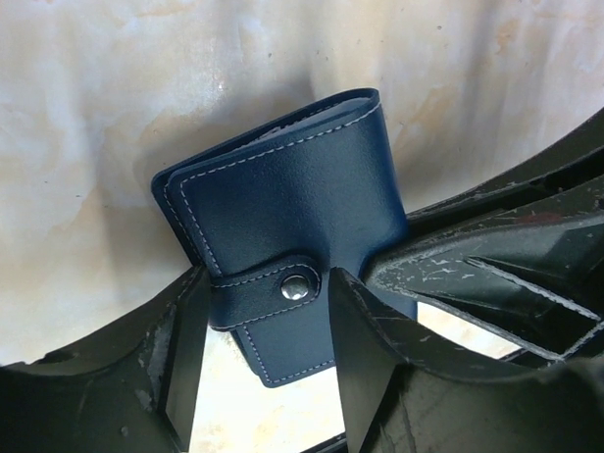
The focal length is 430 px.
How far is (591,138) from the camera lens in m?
0.150

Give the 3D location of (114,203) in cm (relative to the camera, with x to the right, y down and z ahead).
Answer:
(-5.9, -0.7, 12.8)

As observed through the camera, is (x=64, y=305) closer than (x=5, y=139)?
No

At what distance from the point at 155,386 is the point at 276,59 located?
10.7 centimetres

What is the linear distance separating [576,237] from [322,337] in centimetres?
9.4

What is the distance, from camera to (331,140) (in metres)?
0.131

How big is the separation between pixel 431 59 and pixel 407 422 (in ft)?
0.497

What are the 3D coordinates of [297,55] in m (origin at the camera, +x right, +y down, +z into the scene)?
(-0.002, -0.058, 0.143)

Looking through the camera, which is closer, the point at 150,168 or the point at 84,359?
the point at 84,359

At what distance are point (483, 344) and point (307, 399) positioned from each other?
141 millimetres

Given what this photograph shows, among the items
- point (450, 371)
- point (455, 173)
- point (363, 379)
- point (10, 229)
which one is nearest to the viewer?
point (450, 371)

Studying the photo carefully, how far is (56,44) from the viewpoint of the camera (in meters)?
0.105

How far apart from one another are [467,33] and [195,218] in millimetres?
138

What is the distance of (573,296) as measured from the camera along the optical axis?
0.158 meters

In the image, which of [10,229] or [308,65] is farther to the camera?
[308,65]

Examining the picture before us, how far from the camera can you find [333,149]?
132 mm

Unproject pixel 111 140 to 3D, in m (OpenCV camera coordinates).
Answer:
(-0.057, -0.025, 0.121)

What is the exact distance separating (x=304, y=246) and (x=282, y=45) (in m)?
0.067

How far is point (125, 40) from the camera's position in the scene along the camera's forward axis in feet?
0.371

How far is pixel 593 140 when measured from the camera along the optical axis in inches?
5.86

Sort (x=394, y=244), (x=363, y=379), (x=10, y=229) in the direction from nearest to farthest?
1. (x=363, y=379)
2. (x=10, y=229)
3. (x=394, y=244)

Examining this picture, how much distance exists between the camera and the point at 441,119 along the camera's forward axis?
19.1cm

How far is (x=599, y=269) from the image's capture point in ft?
0.513
